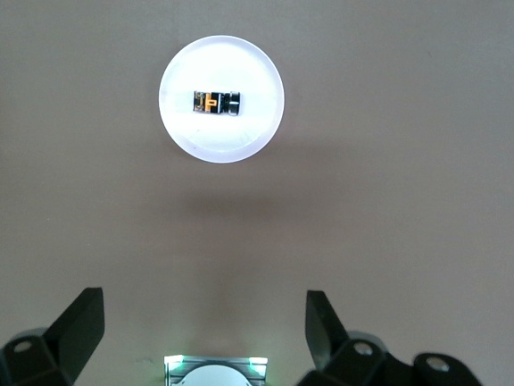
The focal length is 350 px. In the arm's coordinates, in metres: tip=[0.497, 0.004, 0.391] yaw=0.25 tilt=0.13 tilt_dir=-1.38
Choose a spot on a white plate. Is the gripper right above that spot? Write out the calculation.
White plate: pixel (215, 63)
Going straight down, the gripper lands at: (222, 149)
Offset right in the picture ≈ -0.008 m
Offset up in the picture ≈ 0.129 m
Picture right, in the arm's axes = (cos(yaw), sin(yaw)) = (cos(0.25), sin(0.25)) = (0.969, 0.247)
Picture up, in the arm's axes = (-sin(yaw), cos(yaw)) = (-0.247, 0.969)
Move = offset right * picture right + offset up * picture up = -0.008 * (0.969, 0.247) + 0.129 * (-0.247, 0.969) = (-0.040, 0.123) m
Target = tip + move = (0.497, 0.004) + (-0.040, 0.123) = (0.457, 0.127) m
Length of the move = sqrt((-0.040)^2 + 0.123^2) = 0.129 m
Lined up (within 0.02 m)? 0.129 >= 0.02, so no
